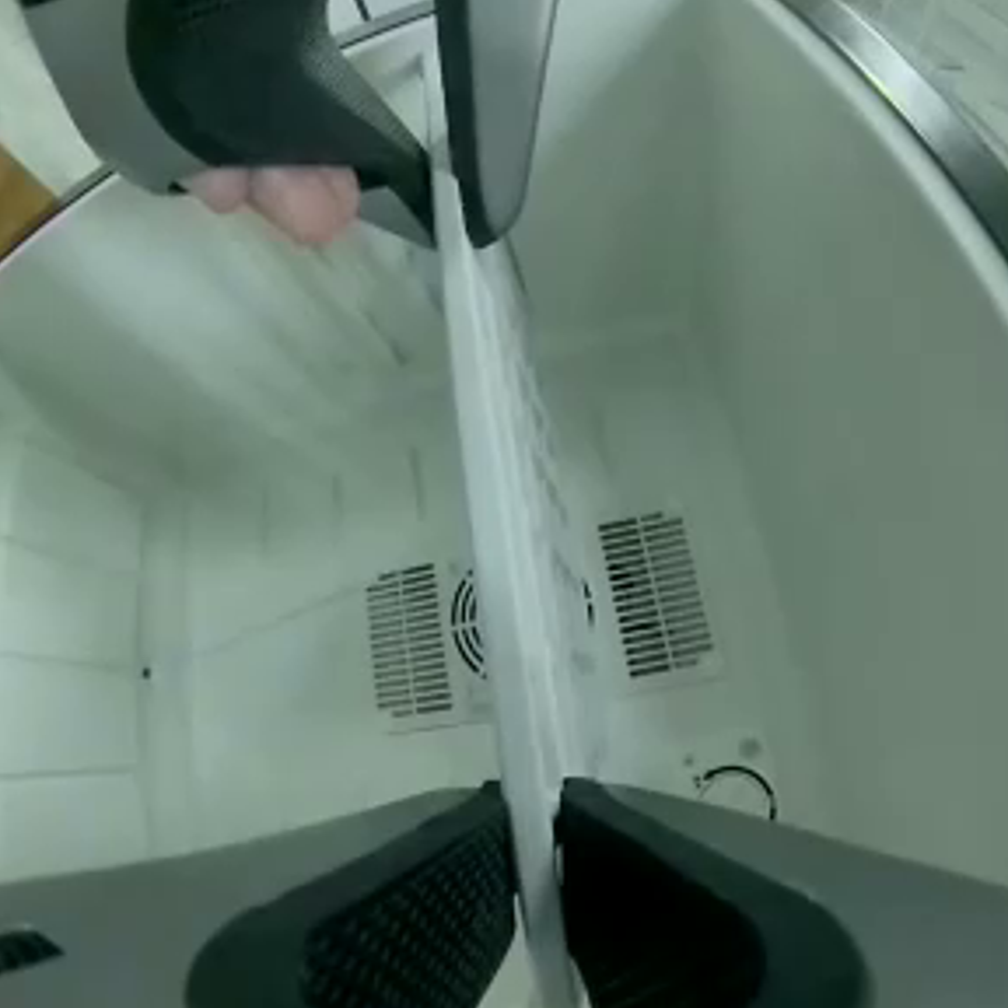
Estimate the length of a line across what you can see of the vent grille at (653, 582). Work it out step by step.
True size ≈ 8.7 cm
Opposite edges: (641, 517), (672, 675)
Size in the image = √((672 - 641)² + (675 - 517)²) = 161 px
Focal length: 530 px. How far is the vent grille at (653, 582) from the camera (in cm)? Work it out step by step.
Depth = focal length · true size / size in the image = 530 · 8.7 / 161 = 28.6 cm
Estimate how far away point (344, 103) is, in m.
0.10
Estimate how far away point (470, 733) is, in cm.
27.6
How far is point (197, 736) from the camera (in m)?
0.31
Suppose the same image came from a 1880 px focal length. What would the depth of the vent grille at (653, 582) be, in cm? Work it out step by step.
Depth = focal length · true size / size in the image = 1880 · 8.7 / 161 = 101.6 cm
